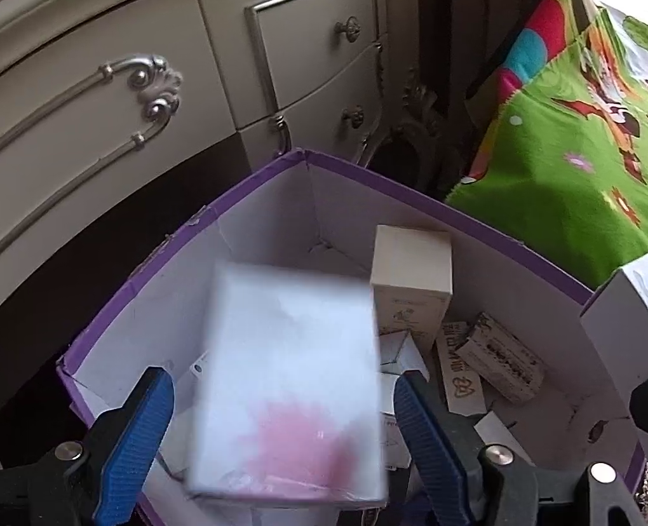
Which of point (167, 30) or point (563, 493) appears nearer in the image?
point (563, 493)

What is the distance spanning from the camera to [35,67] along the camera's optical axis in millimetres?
174

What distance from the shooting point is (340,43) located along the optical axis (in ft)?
1.19

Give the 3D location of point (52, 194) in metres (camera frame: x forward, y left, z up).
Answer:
(0.236, 0.199, 0.053)

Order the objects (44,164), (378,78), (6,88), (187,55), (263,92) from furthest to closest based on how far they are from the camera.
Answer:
(378,78), (263,92), (187,55), (44,164), (6,88)

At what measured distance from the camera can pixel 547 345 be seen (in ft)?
0.82

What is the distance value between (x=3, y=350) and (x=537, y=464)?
3.153ft

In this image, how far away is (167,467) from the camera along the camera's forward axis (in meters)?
0.23

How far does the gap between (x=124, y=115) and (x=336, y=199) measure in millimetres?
178

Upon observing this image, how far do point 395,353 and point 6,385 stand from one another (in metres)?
0.95

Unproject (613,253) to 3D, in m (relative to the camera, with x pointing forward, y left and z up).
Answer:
(0.199, -0.185, 0.007)

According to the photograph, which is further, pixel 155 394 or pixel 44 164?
pixel 44 164

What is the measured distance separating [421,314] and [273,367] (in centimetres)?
16.7

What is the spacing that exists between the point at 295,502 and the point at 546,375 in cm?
26.6

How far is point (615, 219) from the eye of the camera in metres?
0.21

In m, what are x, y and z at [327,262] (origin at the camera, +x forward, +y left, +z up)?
(0.363, -0.003, 0.000)

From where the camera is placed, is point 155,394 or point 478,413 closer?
point 155,394

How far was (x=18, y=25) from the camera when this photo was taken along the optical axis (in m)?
0.14

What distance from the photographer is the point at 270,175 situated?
0.938ft

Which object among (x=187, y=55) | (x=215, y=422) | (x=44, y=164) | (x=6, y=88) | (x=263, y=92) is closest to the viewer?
(x=215, y=422)

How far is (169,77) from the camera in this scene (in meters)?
0.26

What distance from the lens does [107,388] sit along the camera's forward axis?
23.3 centimetres
